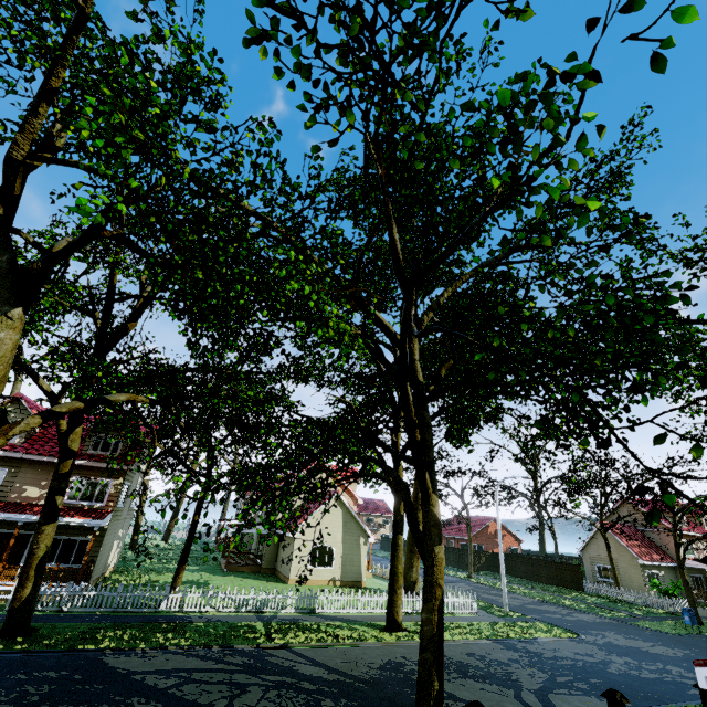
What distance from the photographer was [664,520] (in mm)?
37094

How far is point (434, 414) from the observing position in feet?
63.5

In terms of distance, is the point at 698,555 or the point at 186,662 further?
the point at 698,555

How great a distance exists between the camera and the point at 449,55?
275 inches

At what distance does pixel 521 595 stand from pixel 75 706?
3376 cm

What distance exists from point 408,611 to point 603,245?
2279 centimetres

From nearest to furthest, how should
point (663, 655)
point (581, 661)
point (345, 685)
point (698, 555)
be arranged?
1. point (345, 685)
2. point (581, 661)
3. point (663, 655)
4. point (698, 555)

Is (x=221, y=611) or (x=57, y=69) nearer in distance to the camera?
(x=57, y=69)

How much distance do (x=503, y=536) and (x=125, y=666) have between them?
5892cm

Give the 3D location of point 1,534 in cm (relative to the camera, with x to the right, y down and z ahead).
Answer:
(-1793, 920, 1802)

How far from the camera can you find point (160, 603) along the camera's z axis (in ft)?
56.3

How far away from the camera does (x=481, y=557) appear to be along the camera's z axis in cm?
4500

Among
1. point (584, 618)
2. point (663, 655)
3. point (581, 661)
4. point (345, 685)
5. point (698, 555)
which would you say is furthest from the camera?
point (698, 555)

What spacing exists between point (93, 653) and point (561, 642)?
20.8 metres

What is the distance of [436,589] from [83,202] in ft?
34.9

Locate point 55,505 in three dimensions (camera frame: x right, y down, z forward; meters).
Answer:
(-11.90, 6.07, 14.13)

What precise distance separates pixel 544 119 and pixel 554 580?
47.7 metres

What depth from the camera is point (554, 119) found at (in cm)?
301

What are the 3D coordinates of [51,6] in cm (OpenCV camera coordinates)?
(-679, -781, 795)

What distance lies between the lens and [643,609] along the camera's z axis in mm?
28844

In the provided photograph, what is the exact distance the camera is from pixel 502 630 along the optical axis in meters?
18.9

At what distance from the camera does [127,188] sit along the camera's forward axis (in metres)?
7.68

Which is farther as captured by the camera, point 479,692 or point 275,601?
point 275,601
